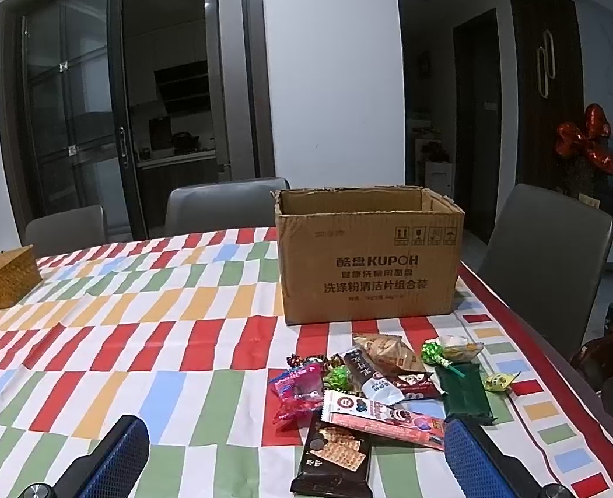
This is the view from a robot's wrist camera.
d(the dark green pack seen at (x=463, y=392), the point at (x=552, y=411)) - 10.7 cm.
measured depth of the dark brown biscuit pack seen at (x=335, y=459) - 24.4 cm.
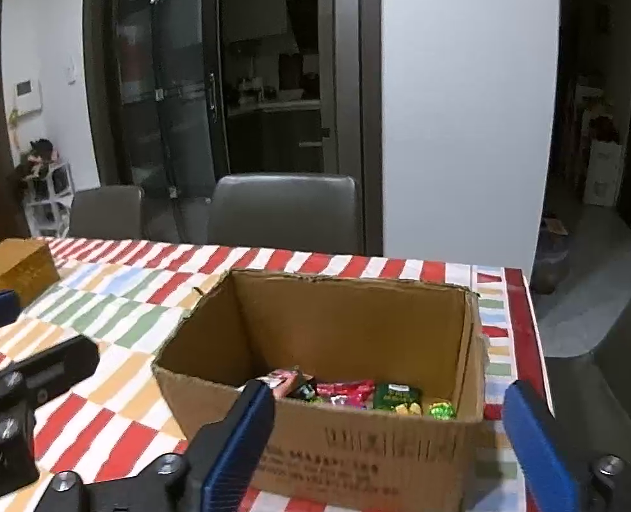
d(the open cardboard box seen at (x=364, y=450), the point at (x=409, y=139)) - 125.0 cm.
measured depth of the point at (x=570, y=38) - 293.0 cm.
